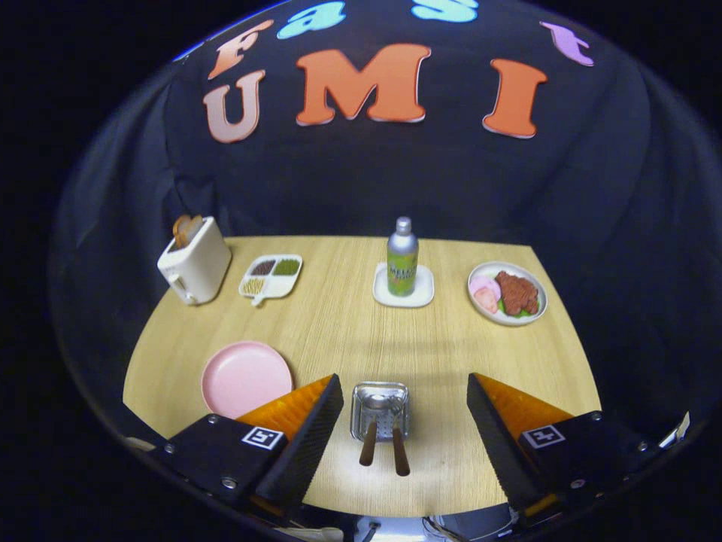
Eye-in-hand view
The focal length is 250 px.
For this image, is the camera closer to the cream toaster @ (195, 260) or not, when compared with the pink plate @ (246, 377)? Nope
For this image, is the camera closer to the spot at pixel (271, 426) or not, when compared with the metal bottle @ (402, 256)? Yep
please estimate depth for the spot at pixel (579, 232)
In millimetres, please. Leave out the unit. 582
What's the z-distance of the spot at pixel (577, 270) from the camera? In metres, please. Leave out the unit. 0.670
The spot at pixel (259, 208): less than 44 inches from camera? Yep
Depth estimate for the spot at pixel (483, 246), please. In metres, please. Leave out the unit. 0.667
